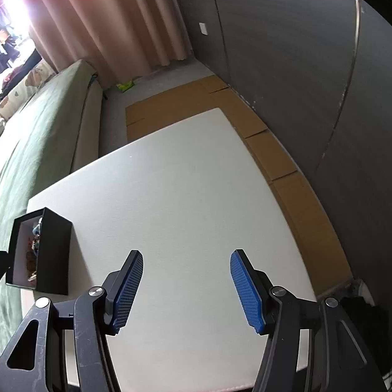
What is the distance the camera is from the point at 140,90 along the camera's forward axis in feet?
4.064

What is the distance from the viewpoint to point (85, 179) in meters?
0.285

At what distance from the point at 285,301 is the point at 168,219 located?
0.548 ft

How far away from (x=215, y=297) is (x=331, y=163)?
535mm

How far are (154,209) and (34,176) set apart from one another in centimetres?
40.4

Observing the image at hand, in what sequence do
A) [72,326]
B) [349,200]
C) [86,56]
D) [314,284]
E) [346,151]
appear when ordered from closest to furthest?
[72,326], [346,151], [349,200], [314,284], [86,56]

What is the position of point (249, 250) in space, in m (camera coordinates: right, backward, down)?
(0.054, -0.180, 0.053)

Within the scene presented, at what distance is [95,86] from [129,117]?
0.405 m

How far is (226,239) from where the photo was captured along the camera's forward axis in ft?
0.627

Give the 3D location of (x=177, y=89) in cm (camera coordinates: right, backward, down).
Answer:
(-11.5, -112.5, -70.0)

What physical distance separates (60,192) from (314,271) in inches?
28.06

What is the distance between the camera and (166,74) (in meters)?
1.282

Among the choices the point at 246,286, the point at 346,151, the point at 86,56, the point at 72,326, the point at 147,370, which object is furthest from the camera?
the point at 86,56

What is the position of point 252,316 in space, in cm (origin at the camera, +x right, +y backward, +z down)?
(2.6, -7.2, 5.4)

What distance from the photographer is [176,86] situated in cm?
115.2

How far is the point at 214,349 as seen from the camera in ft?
0.459

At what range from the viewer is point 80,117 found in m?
0.751

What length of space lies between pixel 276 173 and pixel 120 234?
2.094 feet

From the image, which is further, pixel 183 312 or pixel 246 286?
pixel 183 312

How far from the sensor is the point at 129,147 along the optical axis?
292mm

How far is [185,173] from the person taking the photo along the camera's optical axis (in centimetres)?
24.1

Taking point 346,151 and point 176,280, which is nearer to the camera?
point 176,280

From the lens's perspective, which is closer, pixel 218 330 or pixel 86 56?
pixel 218 330
